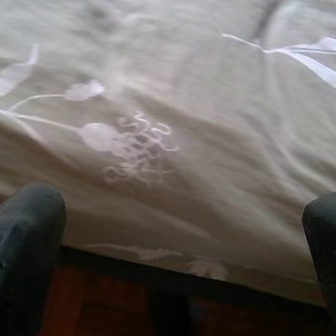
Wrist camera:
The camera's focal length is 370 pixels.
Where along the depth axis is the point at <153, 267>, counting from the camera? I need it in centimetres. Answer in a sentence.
The camera is separated from the point at <153, 267> by 38.3 cm.

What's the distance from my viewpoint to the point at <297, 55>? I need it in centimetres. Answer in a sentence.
The point at <297, 55> lies at roughly 31.4 cm from the camera.

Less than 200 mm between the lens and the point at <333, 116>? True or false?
false

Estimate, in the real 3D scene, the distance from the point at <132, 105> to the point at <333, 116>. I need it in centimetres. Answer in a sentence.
From the point at <132, 105> to the point at <333, 116> it is 16.1 cm.

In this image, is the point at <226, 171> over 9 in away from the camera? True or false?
true

